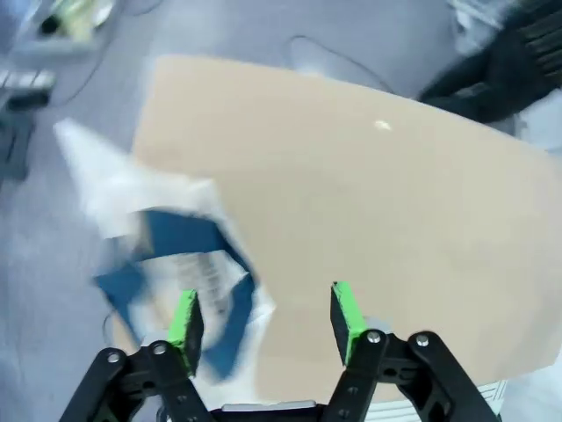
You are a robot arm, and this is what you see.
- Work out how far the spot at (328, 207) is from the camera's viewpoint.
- Approximately 21 inches
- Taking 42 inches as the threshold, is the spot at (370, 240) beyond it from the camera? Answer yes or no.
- No
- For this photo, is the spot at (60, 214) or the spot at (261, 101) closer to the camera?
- The spot at (261, 101)
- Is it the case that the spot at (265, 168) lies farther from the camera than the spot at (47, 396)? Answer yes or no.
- No
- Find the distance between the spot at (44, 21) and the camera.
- Approximately 47 inches
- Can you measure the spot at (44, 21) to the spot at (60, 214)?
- Approximately 44 inches
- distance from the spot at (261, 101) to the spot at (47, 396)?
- Approximately 84 inches
